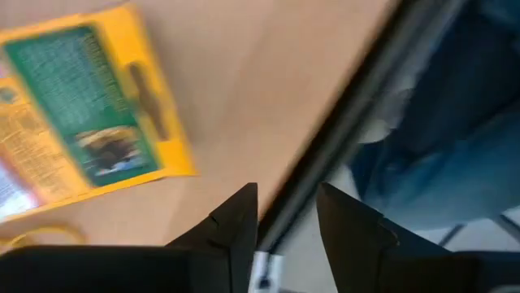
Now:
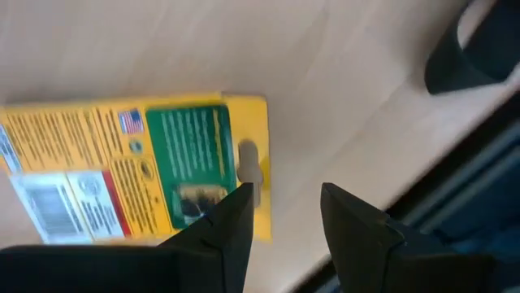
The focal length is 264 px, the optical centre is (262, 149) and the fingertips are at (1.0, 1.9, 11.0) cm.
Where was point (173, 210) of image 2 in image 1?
[82, 166]
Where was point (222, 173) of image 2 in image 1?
[123, 110]
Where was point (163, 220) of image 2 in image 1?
[75, 179]
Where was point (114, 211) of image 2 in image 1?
[11, 178]
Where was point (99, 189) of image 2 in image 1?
out of view
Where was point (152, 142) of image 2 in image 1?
[27, 85]
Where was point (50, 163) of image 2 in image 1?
out of view
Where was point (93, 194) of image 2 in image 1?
out of view
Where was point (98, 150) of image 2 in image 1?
out of view
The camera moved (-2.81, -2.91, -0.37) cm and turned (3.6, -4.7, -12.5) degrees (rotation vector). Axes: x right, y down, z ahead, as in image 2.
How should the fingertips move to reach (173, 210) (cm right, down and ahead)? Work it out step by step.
Match in image 1: (82, 166)
Lens distortion: small
With the camera's turn undone = (82, 166) rotated by (-3.6, 4.7, 12.5) degrees = (111, 146)
Shift in y = 146 - 210 = -64 px
Pixels from centre = 146 - 149 = -3 px
Depth = (focal length * move down - pixels from centre * move ahead) / shift = (264 * (-2.91) - (-3) * (-0.37)) / (-64) = (-768.24 - 1.11) / (-64) = -769.35 / (-64) = 12.0 cm
Right of the camera = (x - centre x) * depth / focal length = (173 - 262) * 12.0 / 264 = -4.0 cm
Down from the camera = (y - centre y) * depth / focal length = (210 - 149) * 12.0 / 264 = 2.8 cm
Offset = (right, down, depth) - fingertips = (-4.0, 2.8, 12.0) - (1.0, 1.9, 11.0) = (-5.0, 0.9, 1.0) cm
Would closing now pinch that exact spot? no
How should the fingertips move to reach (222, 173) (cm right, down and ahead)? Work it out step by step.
Match in image 1: (123, 110)
Lens distortion: small
With the camera's turn undone = (123, 110) rotated by (-3.6, 4.7, 12.5) degrees = (160, 102)
Shift in y = 102 - 173 = -71 px
Pixels from centre = 102 - 149 = -47 px
Depth = (focal length * move down - pixels from centre * move ahead) / shift = (264 * (-2.91) - (-47) * (-0.37)) / (-71) = (-768.24 - 17.39) / (-71) = -785.63 / (-71) = 11.1 cm
Right of the camera = (x - centre x) * depth / focal length = (222 - 262) * 11.1 / 264 = -1.7 cm
Down from the camera = (y - centre y) * depth / focal length = (173 - 149) * 11.1 / 264 = 1.0 cm
Offset = (right, down, depth) - fingertips = (-1.7, 1.0, 11.1) - (1.0, 1.9, 11.0) = (-2.7, -0.9, 0.1) cm
Would closing now pinch that exact spot? maybe
